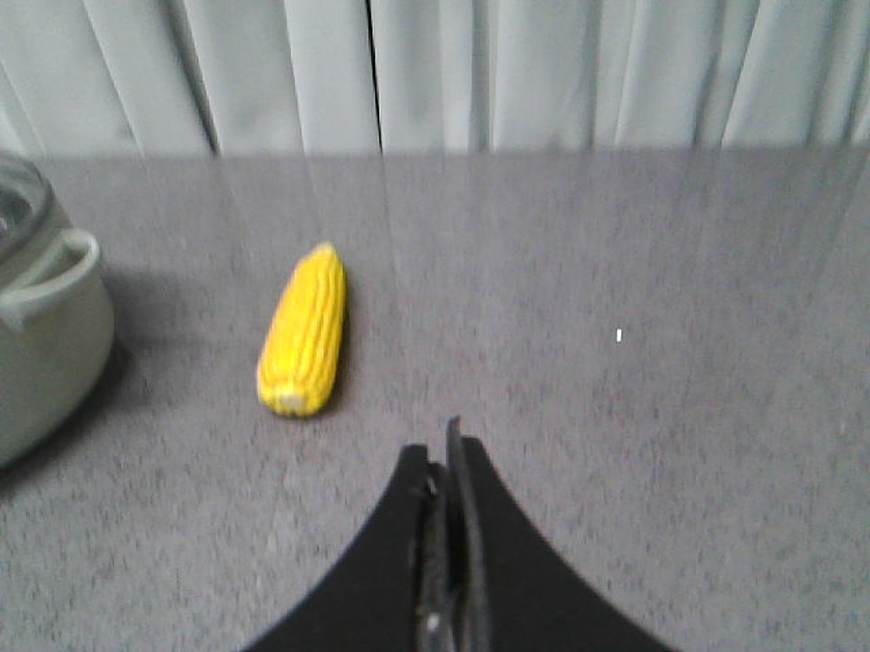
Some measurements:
the way the pot at (x=56, y=306) has to move sideways to be horizontally centred in the shot: right.
Side of the corn the gripper is on (as seen in the image): right
